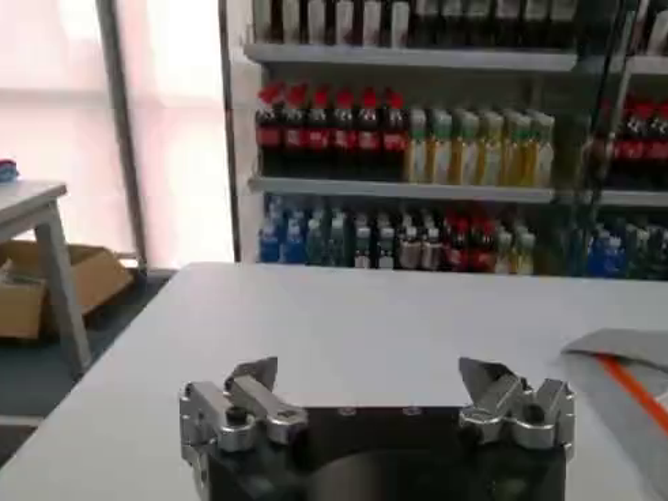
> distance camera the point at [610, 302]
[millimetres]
527
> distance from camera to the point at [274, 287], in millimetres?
548
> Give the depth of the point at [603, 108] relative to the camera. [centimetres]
107.6
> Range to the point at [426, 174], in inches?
51.3
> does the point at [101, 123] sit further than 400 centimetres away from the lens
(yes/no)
no
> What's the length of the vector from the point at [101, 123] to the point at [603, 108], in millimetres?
1853
